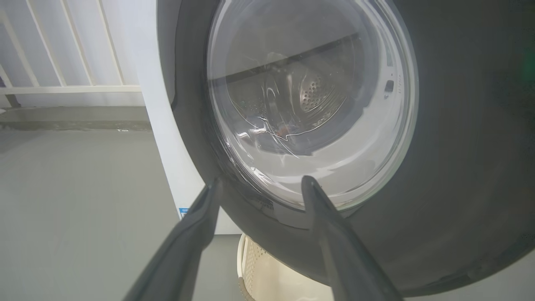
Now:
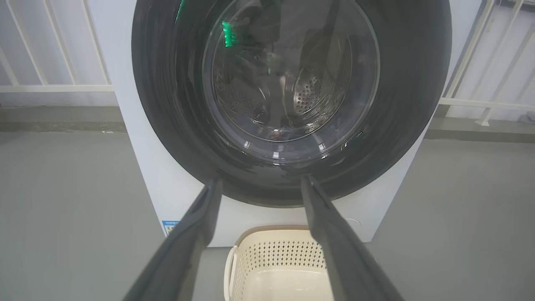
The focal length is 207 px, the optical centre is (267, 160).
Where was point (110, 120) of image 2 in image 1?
[125, 119]
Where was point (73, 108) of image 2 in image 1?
[90, 108]
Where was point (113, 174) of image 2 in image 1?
[129, 170]
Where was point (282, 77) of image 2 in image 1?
[289, 76]
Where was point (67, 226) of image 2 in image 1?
[90, 216]
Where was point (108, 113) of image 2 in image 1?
[122, 113]
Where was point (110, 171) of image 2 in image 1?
[127, 167]
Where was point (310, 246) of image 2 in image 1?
hidden
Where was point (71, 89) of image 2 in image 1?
[88, 90]
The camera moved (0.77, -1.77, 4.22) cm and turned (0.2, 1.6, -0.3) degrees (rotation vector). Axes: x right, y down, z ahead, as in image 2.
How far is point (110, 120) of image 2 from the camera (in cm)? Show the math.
Match in image 1: (125, 119)
Lens distortion: small
Corrected for the turn = (125, 119) rotated by (-0.2, -1.6, 0.3) degrees = (117, 118)
Parallax in x = 117 - 110 = 7 px, too small to triangulate
Depth by eye ≈ 102.8 cm
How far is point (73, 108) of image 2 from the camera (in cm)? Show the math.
Match in image 1: (90, 108)
Lens distortion: too large to triangulate
Depth by eye ≈ 107.4 cm
